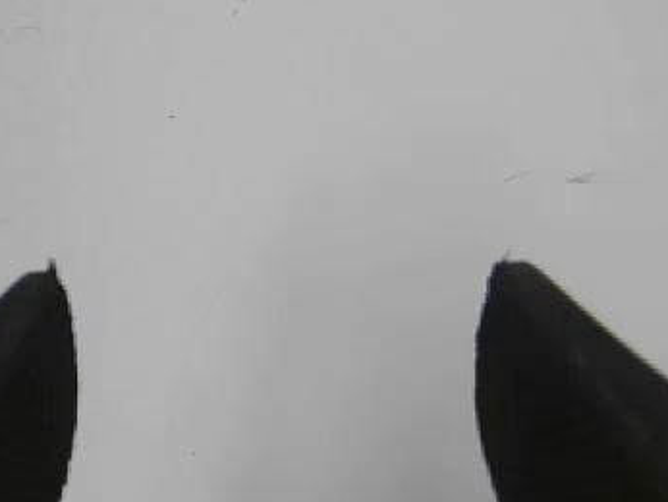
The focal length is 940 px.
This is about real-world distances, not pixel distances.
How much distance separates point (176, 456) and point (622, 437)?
264 mm

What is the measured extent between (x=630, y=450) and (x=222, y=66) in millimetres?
353

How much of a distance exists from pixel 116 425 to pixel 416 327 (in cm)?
11.4

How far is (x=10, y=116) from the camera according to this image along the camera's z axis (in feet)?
1.277

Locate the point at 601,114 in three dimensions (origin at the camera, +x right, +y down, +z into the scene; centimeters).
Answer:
(11.8, -6.1, 42.2)

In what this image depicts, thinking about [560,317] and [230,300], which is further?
[230,300]

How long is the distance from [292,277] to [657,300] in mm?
142

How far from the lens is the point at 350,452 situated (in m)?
0.338

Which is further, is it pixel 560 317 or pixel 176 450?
pixel 176 450

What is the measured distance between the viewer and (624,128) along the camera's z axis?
420 mm

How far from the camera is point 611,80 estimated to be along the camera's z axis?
0.432 meters

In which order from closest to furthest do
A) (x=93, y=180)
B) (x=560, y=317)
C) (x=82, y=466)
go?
1. (x=560, y=317)
2. (x=82, y=466)
3. (x=93, y=180)

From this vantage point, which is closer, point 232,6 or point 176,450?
point 176,450

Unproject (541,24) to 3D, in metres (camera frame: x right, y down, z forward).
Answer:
(0.098, -0.107, 0.445)

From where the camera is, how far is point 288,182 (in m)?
0.388

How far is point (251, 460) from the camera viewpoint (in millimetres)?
333

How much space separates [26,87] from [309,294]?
15.3cm

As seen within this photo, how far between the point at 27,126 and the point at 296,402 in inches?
6.33

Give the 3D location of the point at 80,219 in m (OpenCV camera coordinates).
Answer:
(-0.100, -0.012, 0.369)

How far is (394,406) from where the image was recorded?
1.141ft

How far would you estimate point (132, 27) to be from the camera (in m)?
0.418

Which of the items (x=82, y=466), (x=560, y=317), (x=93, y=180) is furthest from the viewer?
(x=93, y=180)

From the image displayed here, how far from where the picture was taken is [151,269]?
0.363 m
